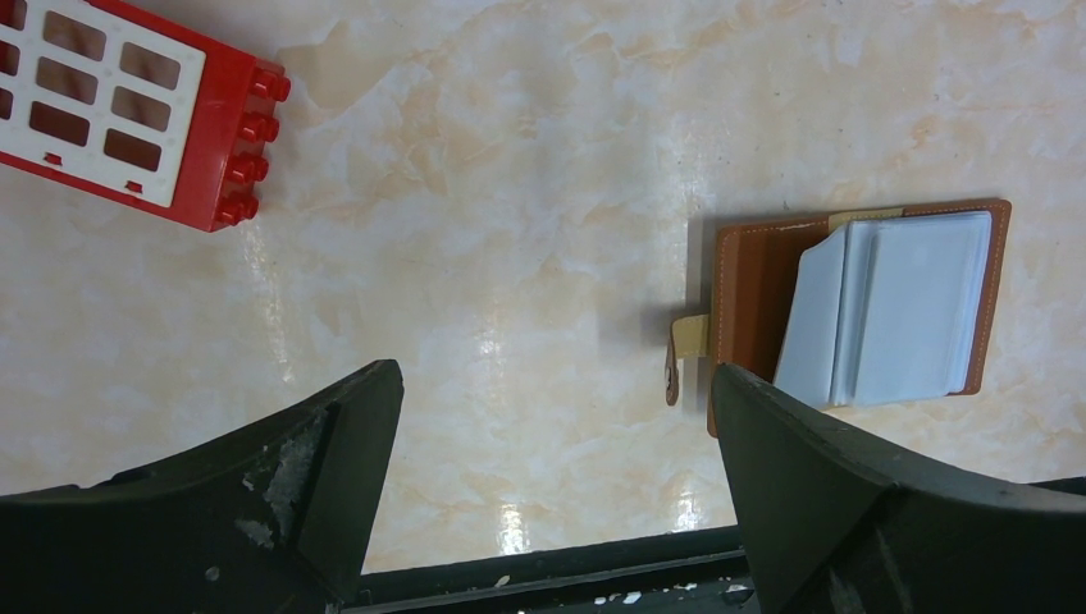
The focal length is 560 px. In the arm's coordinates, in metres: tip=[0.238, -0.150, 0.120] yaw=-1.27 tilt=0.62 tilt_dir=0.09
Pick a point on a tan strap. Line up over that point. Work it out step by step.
Tan strap: pixel (688, 344)
Going straight down, the gripper lands at: (516, 288)
Gap right in the picture ≈ 0.079 m
Gap up in the picture ≈ -0.027 m
Picture right, in the arm's axes = (cos(yaw), sin(yaw)) = (cos(-1.27), sin(-1.27)) = (0.296, -0.955)
Picture up, in the arm's axes = (-sin(yaw), cos(yaw)) = (0.955, 0.296)
Move = gap right · picture right + gap up · picture up = 0.079 · (0.296, -0.955) + (-0.027) · (0.955, 0.296) = (-0.002, -0.083) m
New position = tip + move = (0.238, -0.150) + (-0.002, -0.083) = (0.236, -0.233) m
Distance to move = √((-0.002)² + (-0.083)²) = 0.083 m
Lined up already (within 0.02 m)? 0.083 ≥ 0.02, so no
